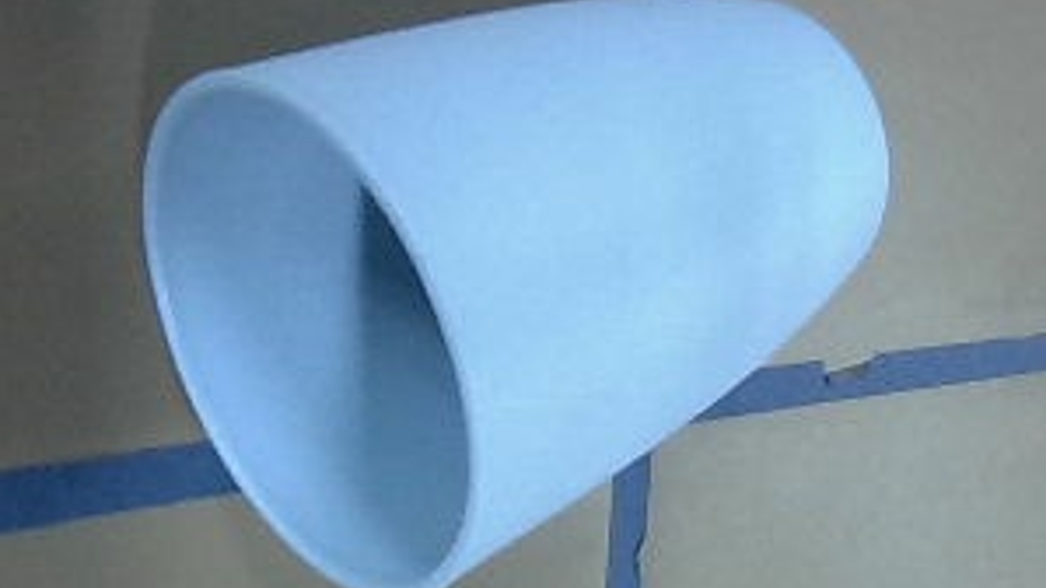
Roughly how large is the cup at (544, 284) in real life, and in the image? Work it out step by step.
True size: about 11.7 cm
Opposite edges: (176, 364), (878, 213)
Apparent size = sqrt((878 - 176)^2 + (364 - 213)^2) = 718 px
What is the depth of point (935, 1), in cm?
35.4
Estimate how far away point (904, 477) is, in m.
0.390
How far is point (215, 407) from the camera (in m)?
0.251
